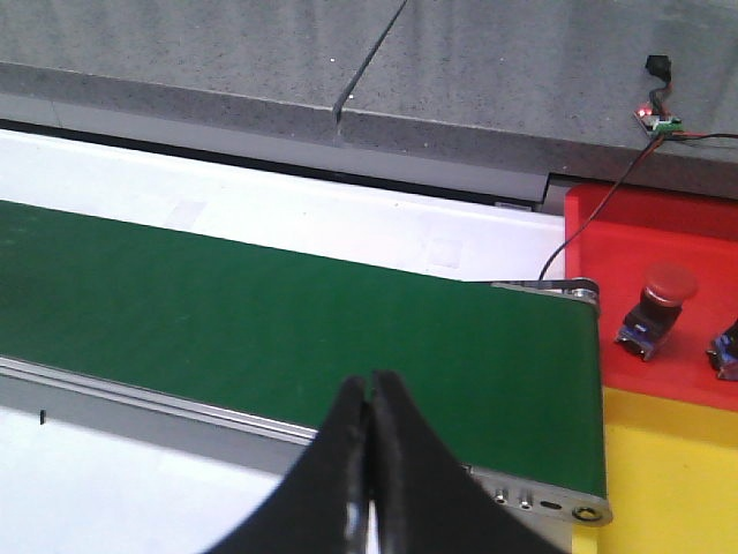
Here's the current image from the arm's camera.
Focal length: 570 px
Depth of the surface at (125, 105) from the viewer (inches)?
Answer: Approximately 25.3 inches.
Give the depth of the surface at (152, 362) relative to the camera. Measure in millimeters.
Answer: Approximately 379 millimeters.
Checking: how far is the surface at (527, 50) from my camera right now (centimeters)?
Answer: Approximately 68.2 centimeters.
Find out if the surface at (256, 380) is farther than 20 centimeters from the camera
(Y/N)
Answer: Y.
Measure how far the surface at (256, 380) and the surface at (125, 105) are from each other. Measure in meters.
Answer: Approximately 0.421 meters.
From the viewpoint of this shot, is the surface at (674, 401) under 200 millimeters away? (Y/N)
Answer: N.
